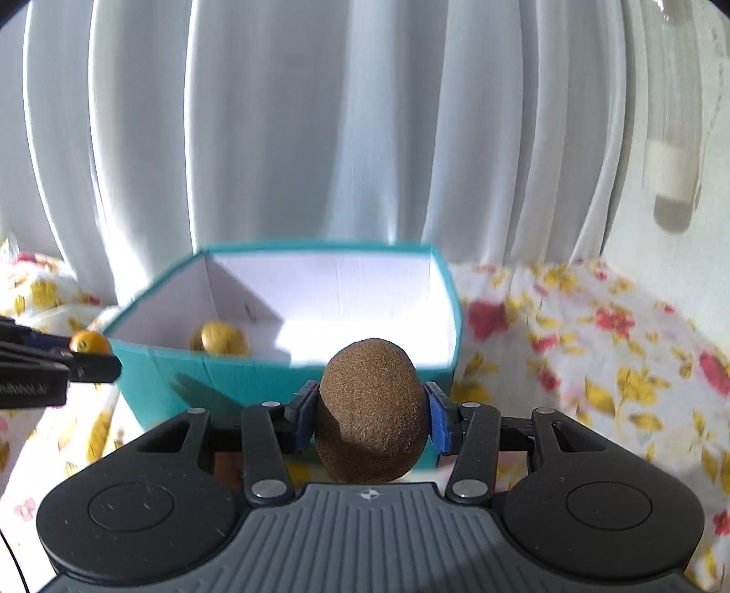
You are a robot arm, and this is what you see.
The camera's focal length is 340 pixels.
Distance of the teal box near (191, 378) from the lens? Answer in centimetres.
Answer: 20.3 centimetres
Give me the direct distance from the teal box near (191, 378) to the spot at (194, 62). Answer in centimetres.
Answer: 36.7 centimetres
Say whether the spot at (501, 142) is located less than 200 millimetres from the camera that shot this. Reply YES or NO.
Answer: NO
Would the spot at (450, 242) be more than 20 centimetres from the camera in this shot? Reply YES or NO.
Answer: YES
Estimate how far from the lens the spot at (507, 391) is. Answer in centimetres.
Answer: 30.0 centimetres
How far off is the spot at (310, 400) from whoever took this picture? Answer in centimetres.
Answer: 11.4 centimetres
